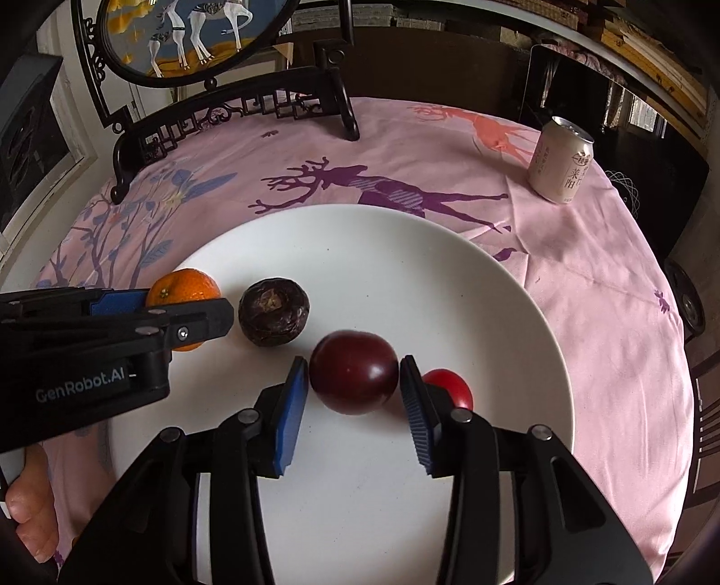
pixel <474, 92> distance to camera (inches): 27
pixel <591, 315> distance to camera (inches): 6
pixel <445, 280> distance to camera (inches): 6
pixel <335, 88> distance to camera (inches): 11
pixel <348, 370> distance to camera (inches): 4
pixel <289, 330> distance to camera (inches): 6
